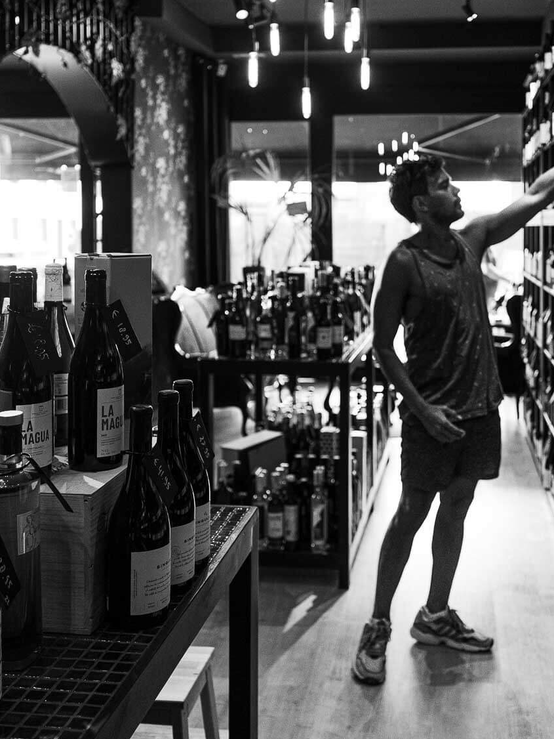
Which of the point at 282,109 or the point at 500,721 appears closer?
the point at 500,721

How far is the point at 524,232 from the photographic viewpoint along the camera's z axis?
9.00 meters

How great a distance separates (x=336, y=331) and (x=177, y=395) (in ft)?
10.5

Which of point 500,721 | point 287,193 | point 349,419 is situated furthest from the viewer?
point 287,193

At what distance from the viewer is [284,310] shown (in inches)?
196

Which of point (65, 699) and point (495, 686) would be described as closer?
point (65, 699)

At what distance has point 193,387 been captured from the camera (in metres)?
1.65

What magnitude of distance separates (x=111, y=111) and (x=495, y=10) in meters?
3.25

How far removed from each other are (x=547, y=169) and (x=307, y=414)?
271 centimetres

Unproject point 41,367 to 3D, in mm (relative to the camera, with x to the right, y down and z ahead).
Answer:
(-332, -2, 1535)

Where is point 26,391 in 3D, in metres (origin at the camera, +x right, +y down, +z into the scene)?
(-0.35, 0.03, 1.54)

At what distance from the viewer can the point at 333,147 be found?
35.3ft

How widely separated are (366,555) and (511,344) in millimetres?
5515

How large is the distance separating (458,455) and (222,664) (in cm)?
113

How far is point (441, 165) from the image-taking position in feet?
11.9

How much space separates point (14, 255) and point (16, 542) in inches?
380

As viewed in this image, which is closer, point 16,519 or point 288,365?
point 16,519

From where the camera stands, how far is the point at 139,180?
8256 mm

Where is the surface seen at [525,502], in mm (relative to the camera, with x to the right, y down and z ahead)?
(1431, 764, 6155)

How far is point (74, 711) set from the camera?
1.17 m

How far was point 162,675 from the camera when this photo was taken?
54.3 inches

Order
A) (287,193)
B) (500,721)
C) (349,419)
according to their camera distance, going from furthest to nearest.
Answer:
(287,193) → (349,419) → (500,721)

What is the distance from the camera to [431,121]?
428 inches
